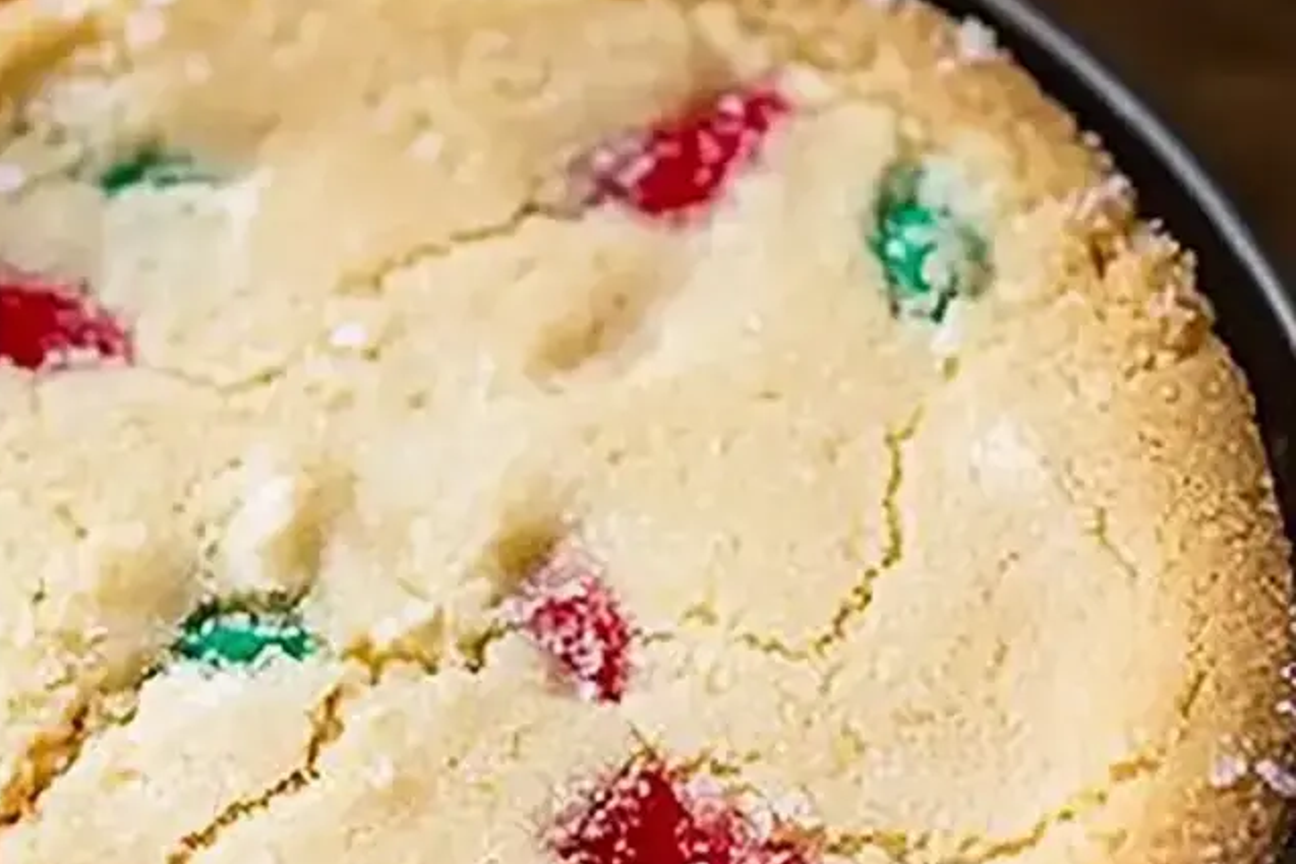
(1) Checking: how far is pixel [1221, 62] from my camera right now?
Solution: 633 millimeters.
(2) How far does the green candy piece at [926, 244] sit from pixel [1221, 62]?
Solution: 85 millimeters.
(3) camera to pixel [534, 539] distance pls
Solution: 540 millimeters.
